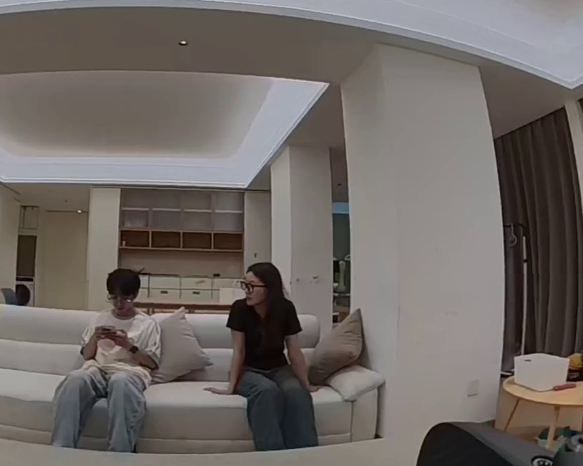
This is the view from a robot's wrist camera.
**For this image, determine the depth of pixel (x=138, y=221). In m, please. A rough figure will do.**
5.5 meters

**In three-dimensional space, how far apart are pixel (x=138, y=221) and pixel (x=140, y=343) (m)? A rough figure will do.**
3.7 meters

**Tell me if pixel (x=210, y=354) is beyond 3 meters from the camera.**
Nope

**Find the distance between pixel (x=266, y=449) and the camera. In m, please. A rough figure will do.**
1.8 meters

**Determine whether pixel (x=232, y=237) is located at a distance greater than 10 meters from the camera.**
Nope

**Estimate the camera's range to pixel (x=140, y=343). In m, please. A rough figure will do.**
2.2 meters

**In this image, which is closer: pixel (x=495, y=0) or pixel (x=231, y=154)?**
Pixel (x=495, y=0)

